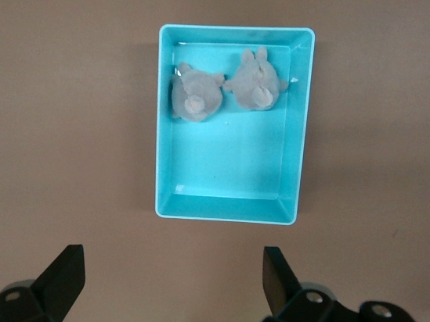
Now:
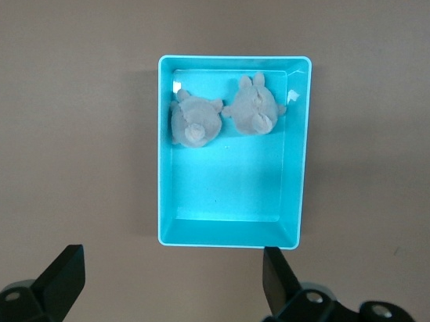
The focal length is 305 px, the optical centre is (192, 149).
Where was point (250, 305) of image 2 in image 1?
[245, 282]
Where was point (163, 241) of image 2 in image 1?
[160, 213]
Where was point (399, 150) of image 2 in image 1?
[401, 130]
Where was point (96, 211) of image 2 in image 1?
[95, 184]
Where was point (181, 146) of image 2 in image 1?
[181, 120]
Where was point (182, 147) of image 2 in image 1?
[183, 121]
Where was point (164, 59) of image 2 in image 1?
[165, 29]
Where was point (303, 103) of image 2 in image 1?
[305, 79]
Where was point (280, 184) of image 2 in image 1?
[280, 161]
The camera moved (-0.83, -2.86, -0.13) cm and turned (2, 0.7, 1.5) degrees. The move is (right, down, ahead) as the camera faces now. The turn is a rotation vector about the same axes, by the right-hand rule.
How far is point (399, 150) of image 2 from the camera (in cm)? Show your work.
In image 1: (401, 130)
Lens distortion: small
With the camera's turn undone = (401, 130) rotated by (-2, -0.7, -1.5) degrees = (395, 135)
Shift in y = 135 - 150 = -15 px
Pixels from centre = 135 - 149 = -14 px
Depth = (focal length * move down - pixels from centre * move ahead) / shift = (305 * (-2.86) - (-14) * (-0.13)) / (-15) = (-872.3 - 1.82) / (-15) = -874.12 / (-15) = 58.3 cm
